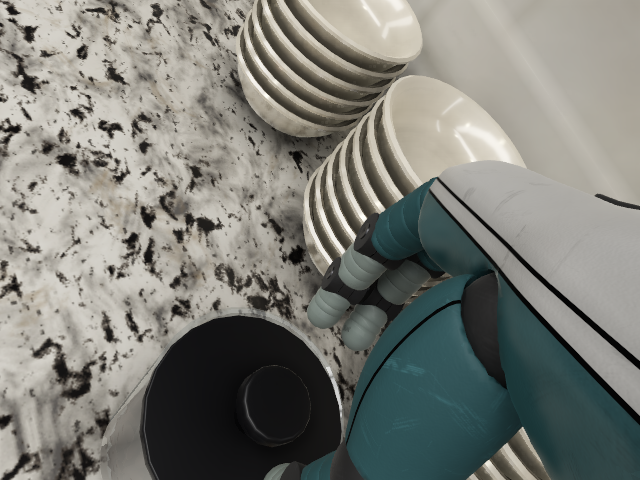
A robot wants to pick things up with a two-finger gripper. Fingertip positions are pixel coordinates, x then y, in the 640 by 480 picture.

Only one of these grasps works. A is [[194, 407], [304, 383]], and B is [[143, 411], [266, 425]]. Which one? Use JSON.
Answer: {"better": "A", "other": "finger_hits_object"}

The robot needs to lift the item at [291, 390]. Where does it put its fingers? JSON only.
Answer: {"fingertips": [[233, 356], [283, 473]]}

